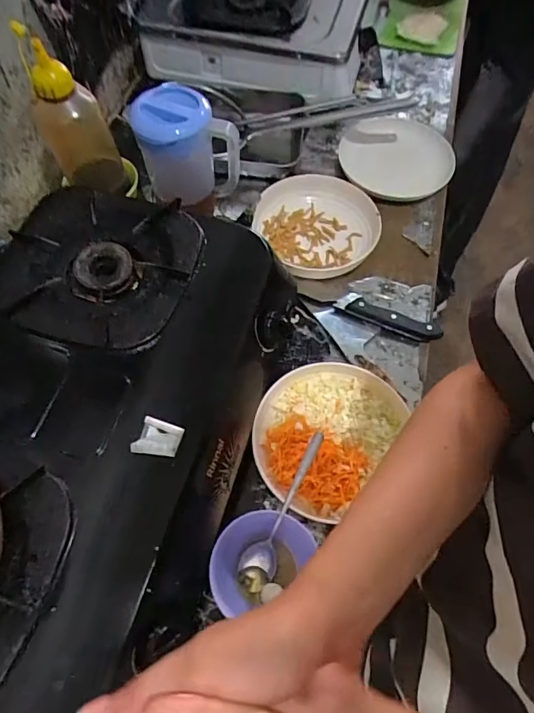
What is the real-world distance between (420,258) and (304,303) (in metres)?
0.205

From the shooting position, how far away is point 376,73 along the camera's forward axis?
0.993 m

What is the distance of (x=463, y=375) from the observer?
0.346 metres

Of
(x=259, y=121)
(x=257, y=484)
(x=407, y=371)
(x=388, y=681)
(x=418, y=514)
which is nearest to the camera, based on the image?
(x=418, y=514)

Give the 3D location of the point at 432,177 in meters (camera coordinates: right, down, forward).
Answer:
(0.313, -0.338, 0.878)

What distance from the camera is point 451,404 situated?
1.084 ft

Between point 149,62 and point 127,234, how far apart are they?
0.520 metres

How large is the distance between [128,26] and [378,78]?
0.509m

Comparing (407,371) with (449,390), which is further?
(407,371)

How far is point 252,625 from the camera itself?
22.2cm

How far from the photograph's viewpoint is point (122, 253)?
58.0 cm

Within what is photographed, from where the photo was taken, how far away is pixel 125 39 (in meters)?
0.871

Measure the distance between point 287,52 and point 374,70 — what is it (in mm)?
279

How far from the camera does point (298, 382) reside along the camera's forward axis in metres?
0.591

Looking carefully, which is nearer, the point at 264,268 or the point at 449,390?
the point at 449,390

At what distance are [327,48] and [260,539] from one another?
956mm

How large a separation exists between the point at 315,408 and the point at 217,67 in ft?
2.251

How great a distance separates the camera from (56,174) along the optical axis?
0.721 meters

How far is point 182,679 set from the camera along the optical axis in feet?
0.686

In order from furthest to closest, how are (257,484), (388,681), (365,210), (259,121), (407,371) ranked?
(259,121) → (365,210) → (407,371) → (257,484) → (388,681)

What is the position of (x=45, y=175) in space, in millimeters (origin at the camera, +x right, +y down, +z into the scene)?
(-340, -278, 713)

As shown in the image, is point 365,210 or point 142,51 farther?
point 142,51

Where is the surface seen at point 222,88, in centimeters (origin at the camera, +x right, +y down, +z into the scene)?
(-8.6, -51.2, 88.8)
